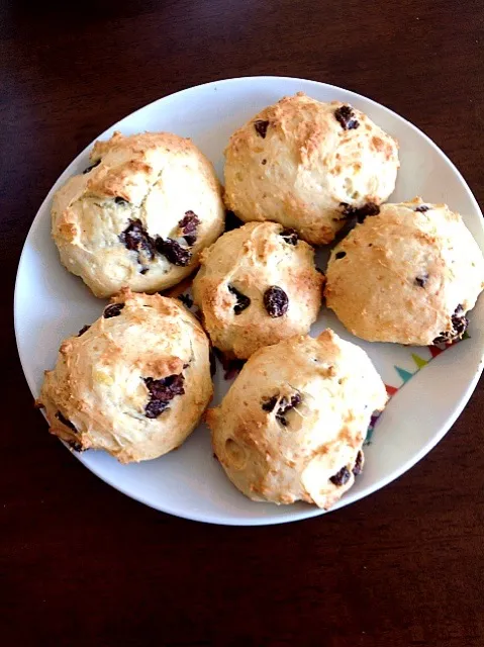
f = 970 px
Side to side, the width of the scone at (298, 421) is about 7.5 cm.
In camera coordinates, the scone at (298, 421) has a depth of 38.7 cm.
